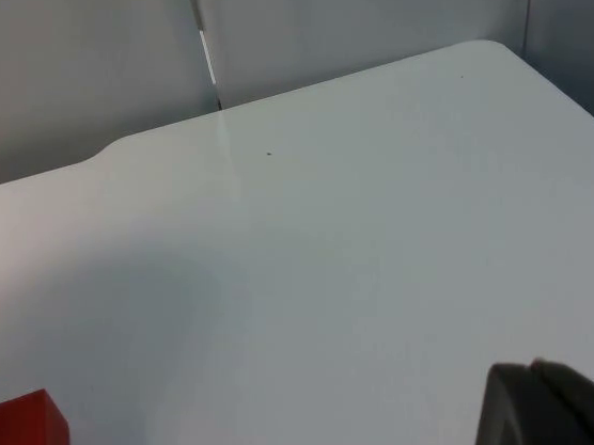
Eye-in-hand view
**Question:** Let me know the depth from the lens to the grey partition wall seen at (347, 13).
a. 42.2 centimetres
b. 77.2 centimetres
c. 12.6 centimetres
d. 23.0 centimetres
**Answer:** b. 77.2 centimetres

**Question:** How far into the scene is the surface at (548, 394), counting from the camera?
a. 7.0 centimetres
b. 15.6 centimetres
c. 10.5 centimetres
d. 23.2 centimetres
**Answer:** c. 10.5 centimetres

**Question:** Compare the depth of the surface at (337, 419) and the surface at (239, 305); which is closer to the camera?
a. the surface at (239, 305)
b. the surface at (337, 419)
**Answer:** b. the surface at (337, 419)

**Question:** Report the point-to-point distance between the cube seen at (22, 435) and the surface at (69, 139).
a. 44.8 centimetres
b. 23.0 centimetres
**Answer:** a. 44.8 centimetres

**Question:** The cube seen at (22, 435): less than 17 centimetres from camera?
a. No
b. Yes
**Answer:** a. No

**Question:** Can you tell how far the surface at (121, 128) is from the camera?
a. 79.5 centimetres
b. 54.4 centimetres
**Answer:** a. 79.5 centimetres

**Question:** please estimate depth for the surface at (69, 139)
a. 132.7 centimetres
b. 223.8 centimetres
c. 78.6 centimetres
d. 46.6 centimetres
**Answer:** c. 78.6 centimetres

